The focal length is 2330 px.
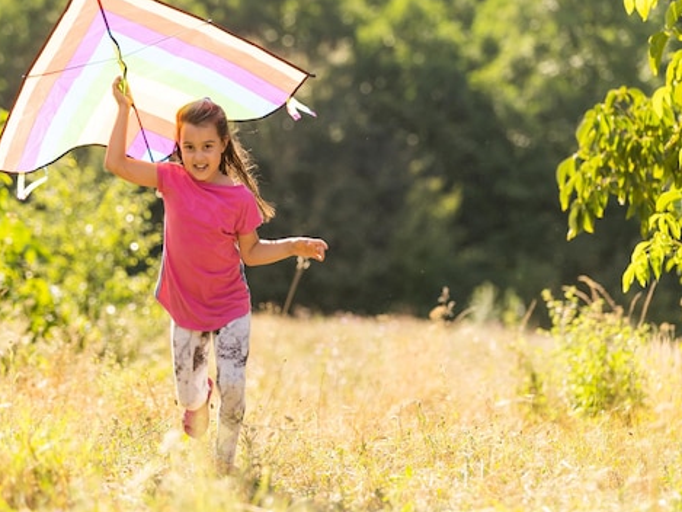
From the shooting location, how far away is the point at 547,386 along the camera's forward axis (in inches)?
610

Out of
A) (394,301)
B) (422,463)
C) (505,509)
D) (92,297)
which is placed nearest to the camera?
(505,509)

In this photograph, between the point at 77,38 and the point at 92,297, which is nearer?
the point at 77,38

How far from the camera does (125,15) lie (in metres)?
9.98

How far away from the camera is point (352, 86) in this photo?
67175 mm

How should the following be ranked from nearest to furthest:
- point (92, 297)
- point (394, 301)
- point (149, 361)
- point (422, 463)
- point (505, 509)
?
1. point (505, 509)
2. point (422, 463)
3. point (149, 361)
4. point (92, 297)
5. point (394, 301)

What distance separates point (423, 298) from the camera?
62746 mm

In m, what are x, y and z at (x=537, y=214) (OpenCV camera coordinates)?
(5.67, -1.20, 67.40)

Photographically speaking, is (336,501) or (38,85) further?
(38,85)

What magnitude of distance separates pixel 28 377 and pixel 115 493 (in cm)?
564

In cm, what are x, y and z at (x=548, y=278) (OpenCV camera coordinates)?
(554, 60, 6223)

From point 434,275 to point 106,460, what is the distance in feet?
176

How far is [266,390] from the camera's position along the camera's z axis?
15411 mm

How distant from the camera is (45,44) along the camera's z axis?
393 inches

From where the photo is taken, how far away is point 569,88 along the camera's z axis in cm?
6654

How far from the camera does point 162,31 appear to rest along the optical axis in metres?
10.2

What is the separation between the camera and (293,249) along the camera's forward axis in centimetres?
953

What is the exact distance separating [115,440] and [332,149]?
52.8 meters

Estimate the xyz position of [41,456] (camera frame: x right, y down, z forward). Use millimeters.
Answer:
(-1009, 673, 7830)

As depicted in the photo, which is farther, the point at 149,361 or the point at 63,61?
the point at 149,361

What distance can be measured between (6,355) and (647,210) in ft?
13.0

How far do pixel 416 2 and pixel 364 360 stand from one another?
52756mm

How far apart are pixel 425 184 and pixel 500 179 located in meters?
4.40
